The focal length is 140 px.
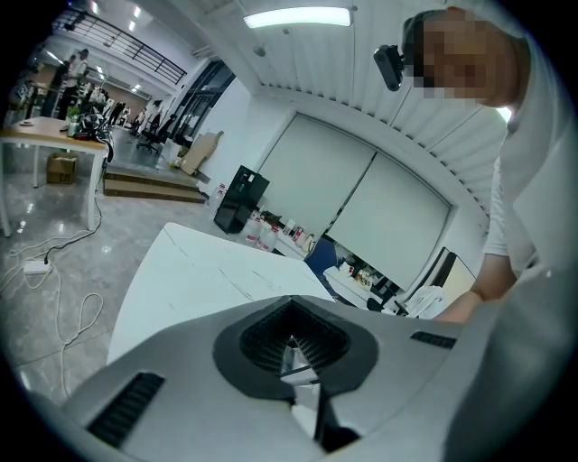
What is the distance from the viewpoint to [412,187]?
1.928m

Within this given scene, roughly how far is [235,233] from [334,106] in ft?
9.522

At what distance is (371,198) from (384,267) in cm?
129.1

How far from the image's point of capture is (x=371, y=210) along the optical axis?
2190mm

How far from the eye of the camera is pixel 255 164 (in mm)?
2530

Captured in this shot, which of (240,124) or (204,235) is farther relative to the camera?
(240,124)

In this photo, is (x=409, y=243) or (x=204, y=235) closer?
(x=204, y=235)

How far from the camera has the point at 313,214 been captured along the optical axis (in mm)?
2475

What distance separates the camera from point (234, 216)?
2024 millimetres

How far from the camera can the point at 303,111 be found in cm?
227.8

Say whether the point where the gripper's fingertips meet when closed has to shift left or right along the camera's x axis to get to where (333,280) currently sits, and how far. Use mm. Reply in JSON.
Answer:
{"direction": "right", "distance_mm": 741}

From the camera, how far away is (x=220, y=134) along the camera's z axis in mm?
2732

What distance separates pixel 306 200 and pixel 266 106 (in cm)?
234.8

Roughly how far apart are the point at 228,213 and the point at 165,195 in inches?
46.30

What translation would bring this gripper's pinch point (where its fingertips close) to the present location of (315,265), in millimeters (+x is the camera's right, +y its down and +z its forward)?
(303, 385, 1481)

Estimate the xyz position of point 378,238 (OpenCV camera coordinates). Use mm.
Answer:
(1588, 167, 2179)

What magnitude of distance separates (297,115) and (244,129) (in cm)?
120.2

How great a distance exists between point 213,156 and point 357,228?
3.541m

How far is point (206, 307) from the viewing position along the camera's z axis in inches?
10.11

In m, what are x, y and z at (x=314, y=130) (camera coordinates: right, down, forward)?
(0.496, -1.975, 2.343)

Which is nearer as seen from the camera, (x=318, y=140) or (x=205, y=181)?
(x=318, y=140)

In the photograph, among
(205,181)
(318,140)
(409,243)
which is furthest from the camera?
(205,181)

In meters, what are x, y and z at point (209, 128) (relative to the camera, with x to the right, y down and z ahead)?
(-2.128, -2.698, 2.839)

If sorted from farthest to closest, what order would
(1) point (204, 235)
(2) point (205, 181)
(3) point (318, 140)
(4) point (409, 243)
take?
(2) point (205, 181)
(3) point (318, 140)
(4) point (409, 243)
(1) point (204, 235)

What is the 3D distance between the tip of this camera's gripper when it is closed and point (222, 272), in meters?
0.352

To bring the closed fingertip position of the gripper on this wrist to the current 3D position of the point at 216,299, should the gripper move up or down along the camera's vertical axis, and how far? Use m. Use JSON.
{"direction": "down", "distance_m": 0.119}

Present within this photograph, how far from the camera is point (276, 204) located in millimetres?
2633
